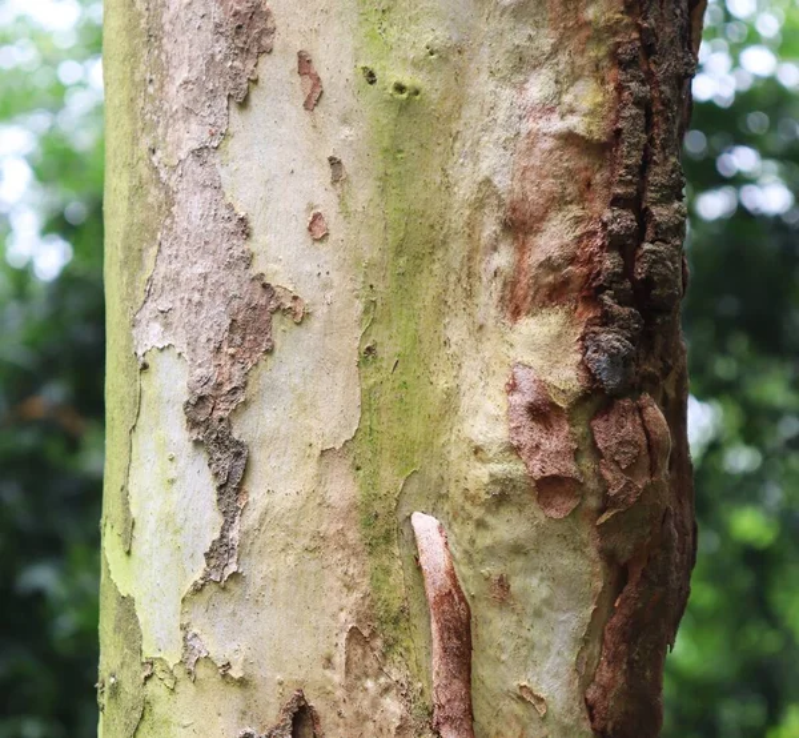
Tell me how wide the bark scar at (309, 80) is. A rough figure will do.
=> 1 cm
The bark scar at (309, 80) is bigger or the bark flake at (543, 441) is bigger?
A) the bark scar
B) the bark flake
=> B
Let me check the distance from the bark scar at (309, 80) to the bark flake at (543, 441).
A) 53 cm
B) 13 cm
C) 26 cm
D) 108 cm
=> C
